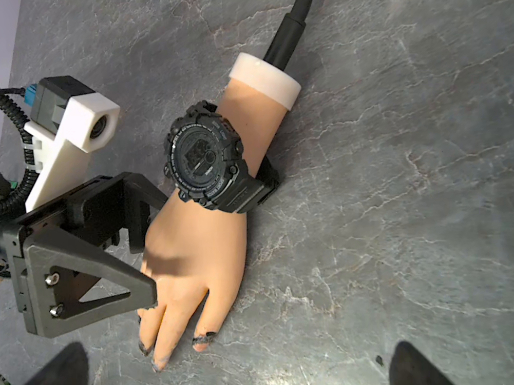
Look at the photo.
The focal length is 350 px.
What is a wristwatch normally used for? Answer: It is normally worn on the wrist to tell the time.
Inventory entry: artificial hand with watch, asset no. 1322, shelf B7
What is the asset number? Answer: The asset number is 1322.
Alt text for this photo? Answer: A robotic gripper beside an artificial hand wearing a black watch on a grey marbled surface.
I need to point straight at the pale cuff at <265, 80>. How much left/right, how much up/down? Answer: 18 mm right, 37 mm up.
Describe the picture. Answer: A model hand with dark marks on its fingertips and a black digital watch on its wrist lies on a grey, veined surface, with a black robotic gripper next to it.
